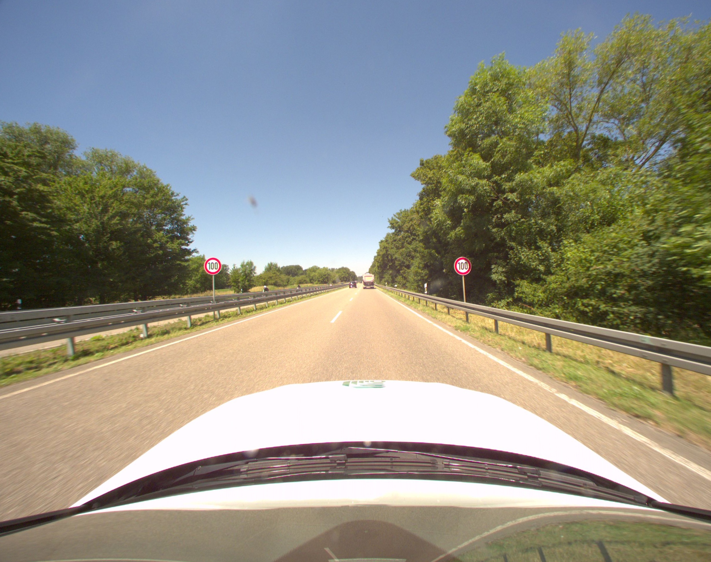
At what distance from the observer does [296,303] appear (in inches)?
754

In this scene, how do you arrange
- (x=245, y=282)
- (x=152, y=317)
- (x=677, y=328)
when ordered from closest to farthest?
(x=677, y=328), (x=152, y=317), (x=245, y=282)

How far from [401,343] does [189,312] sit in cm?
783

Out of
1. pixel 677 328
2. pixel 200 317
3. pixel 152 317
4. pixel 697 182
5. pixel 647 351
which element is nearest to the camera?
pixel 647 351

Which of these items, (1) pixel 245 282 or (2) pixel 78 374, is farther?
(1) pixel 245 282

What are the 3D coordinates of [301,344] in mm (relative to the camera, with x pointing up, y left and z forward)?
(-1576, 1461, 6561)

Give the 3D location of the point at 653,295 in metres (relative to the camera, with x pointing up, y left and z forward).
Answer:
(-0.30, -5.58, 5.07)

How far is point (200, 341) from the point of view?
7.10 meters

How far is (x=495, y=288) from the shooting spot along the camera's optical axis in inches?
492

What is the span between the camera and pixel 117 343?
23.3 ft

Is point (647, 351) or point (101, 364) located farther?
point (101, 364)

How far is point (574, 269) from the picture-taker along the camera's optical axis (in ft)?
22.2

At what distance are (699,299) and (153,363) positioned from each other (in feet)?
32.7

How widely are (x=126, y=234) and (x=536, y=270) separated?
32303mm

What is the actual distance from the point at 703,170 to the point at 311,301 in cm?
2015

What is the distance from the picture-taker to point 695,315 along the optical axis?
15.3ft

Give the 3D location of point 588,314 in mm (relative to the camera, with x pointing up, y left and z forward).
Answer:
(-898, -5928, 6914)

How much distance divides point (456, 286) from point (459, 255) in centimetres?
263

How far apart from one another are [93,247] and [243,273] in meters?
23.8

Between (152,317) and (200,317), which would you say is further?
(200,317)

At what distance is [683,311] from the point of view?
4.83m

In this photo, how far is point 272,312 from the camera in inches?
550

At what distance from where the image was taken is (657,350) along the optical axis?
132 inches
